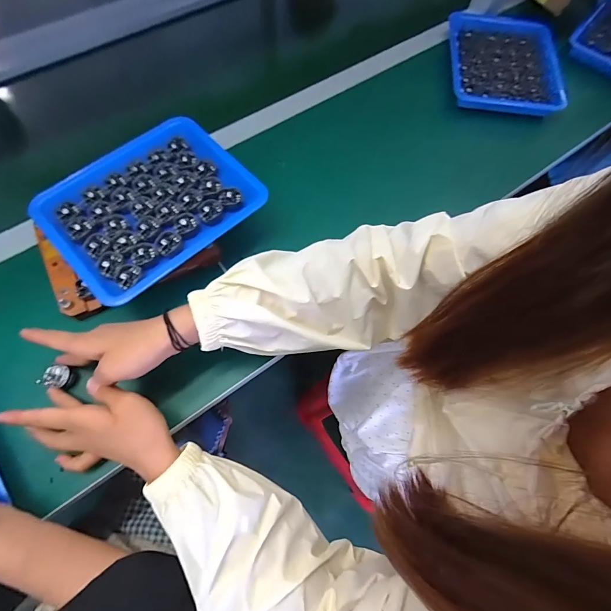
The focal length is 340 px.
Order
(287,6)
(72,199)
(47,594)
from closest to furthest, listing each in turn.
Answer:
(47,594) → (72,199) → (287,6)

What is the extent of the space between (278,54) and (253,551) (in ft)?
4.320

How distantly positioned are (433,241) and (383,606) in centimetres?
27.9

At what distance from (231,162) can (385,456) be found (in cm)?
45.1

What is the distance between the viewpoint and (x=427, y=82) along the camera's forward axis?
0.604 meters

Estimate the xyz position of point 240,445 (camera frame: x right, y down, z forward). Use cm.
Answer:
(-18.7, 40.0, 93.2)

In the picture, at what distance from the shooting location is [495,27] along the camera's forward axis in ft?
2.119

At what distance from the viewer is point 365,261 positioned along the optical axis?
32.1 cm

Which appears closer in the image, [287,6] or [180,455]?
[180,455]

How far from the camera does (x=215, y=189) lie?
1.353ft

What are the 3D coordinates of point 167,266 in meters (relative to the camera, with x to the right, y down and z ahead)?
(-0.152, -0.042, 0.370)

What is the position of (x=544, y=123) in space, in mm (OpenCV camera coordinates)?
(392, -297, 584)

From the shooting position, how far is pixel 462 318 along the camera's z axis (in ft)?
0.790

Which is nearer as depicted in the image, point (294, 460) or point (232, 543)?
point (232, 543)

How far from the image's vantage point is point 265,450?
94.6 cm

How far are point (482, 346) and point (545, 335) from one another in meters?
0.048

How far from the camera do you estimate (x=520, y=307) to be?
0.198m

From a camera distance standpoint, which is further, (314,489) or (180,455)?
(314,489)

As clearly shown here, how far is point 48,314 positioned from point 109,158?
0.764ft

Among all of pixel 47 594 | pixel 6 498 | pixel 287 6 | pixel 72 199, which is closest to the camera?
pixel 47 594

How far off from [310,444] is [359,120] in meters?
0.822

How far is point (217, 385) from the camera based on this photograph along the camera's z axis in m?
0.382

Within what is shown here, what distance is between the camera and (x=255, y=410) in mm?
964
